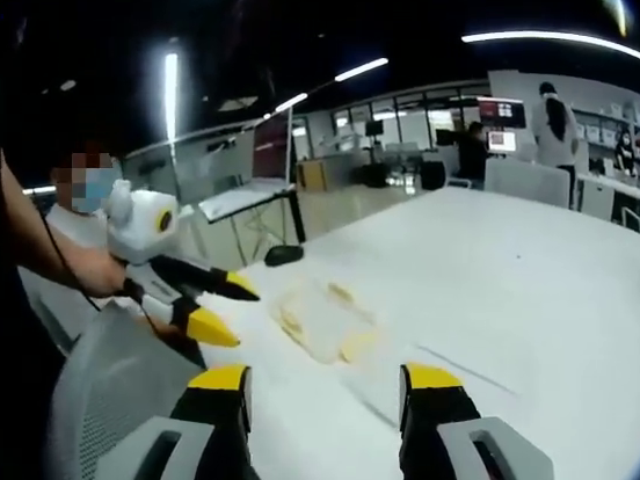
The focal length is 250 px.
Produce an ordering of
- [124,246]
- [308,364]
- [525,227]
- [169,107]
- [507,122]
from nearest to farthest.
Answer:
[124,246] → [308,364] → [525,227] → [507,122] → [169,107]

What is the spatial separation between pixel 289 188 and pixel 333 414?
583mm

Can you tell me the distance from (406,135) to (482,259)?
18.212ft

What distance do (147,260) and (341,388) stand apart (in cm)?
25.9

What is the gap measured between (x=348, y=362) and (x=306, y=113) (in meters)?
5.799

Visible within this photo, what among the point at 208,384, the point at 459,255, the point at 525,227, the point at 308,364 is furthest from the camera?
the point at 525,227

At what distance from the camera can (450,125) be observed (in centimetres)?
453.0

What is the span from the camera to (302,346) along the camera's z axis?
1.072 ft

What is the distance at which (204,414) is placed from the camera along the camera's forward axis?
0.060 m

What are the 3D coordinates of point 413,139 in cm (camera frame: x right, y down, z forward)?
(214.1, -234.0, 507.6)

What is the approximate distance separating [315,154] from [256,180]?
15.970ft

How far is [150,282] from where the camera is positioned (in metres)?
0.196

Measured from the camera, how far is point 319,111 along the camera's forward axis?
5.272 meters

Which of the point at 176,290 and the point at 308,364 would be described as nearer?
the point at 176,290

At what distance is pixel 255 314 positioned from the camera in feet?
1.345

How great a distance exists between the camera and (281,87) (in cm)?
448.2

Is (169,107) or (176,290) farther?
(169,107)

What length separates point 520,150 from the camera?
2.402 m

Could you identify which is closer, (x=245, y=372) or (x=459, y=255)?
(x=245, y=372)

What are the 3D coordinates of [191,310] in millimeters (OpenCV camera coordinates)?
(-119, 64, 200)

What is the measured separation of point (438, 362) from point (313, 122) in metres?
5.818

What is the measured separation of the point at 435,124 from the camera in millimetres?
4725

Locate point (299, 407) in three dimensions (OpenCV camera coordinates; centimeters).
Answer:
(-2.3, 18.9, 23.1)
